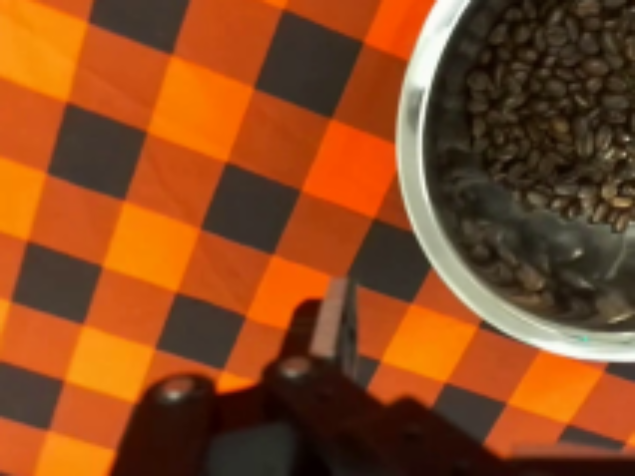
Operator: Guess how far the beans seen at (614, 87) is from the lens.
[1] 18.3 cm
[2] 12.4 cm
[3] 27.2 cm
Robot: 3
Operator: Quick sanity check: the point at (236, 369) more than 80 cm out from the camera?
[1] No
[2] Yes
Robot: 1
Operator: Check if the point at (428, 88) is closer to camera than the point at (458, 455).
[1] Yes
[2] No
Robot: 2
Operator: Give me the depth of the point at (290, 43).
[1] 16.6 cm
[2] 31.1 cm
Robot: 2
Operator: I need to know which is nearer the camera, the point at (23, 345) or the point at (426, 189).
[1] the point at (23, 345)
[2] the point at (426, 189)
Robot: 2
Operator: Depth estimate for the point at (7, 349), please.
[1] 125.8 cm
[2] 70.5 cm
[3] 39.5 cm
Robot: 3
